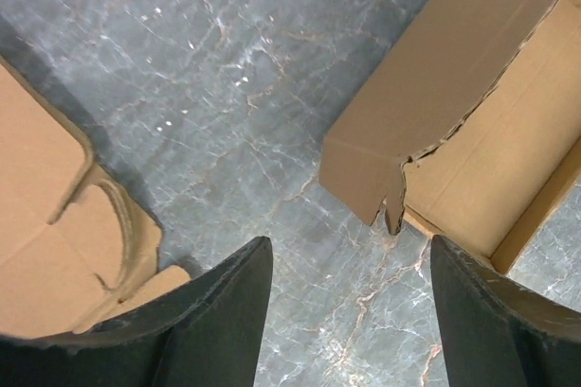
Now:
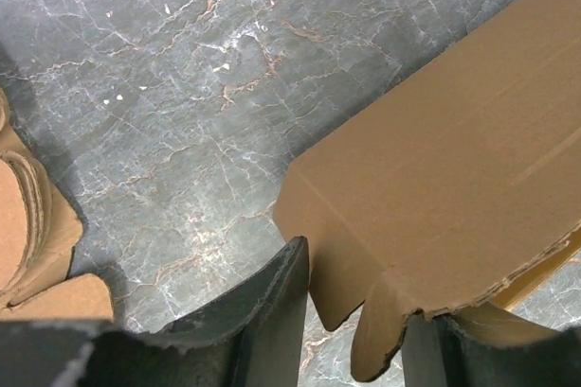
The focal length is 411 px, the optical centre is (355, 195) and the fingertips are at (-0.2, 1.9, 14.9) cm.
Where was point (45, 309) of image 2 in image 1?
[144, 300]
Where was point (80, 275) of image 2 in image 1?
[166, 268]
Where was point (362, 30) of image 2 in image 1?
[350, 22]
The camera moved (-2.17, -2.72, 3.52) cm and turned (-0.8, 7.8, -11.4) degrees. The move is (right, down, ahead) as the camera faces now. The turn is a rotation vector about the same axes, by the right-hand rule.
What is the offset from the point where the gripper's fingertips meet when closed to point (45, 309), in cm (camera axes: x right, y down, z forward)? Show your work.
Same point in image 1: (144, 300)
Lens distortion: small
With the camera's turn undone = (144, 300) rotated by (0.8, -7.8, 11.4) degrees = (50, 250)
Shift in y = 250 - 309 = -59 px
Pixels from centre = 250 - 195 = 55 px
Depth = (focal length * move down - pixels from centre * move ahead) / shift = (411 * (-2.72) - 55 * 3.52) / (-59) = (-1117.92 - 193.6) / (-59) = -1311.52 / (-59) = 22.2 cm
Right of the camera ≈ -17.0 cm
Down from the camera ≈ 6.3 cm
Offset = (right, down, depth) - fingertips = (-17.0, 6.3, 22.2) - (-0.2, 1.9, 14.9) = (-16.8, 4.4, 7.3) cm
Between the fingers? no
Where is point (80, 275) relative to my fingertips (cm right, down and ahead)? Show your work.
Same point in image 1: (166, 268)
Lens distortion: small
With the camera's turn undone = (166, 268) rotated by (0.8, -7.8, 11.4) degrees = (83, 220)
Shift in y = 220 - 275 = -55 px
Pixels from centre = 220 - 195 = 25 px
Depth = (focal length * move down - pixels from centre * move ahead) / shift = (411 * (-2.72) - 25 * 3.52) / (-55) = (-1117.92 - 88) / (-55) = -1205.92 / (-55) = 21.9 cm
Right of the camera ≈ -14.8 cm
Down from the camera ≈ 4.4 cm
Offset = (right, down, depth) - fingertips = (-14.8, 4.4, 21.9) - (-0.2, 1.9, 14.9) = (-14.6, 2.5, 7.0) cm
Between the fingers? no
